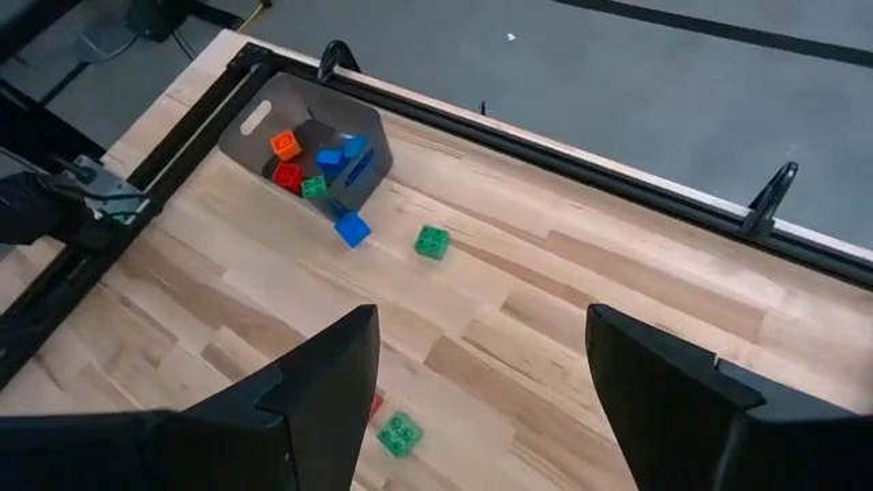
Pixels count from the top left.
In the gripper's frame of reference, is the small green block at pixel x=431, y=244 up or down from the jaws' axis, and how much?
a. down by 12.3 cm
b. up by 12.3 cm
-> a
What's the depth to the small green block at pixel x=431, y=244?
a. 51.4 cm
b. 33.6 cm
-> a
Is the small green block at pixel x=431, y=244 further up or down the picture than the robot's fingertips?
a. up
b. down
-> a
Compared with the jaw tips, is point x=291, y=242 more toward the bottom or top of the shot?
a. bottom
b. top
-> b
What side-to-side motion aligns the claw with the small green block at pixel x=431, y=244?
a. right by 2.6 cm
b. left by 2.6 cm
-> b
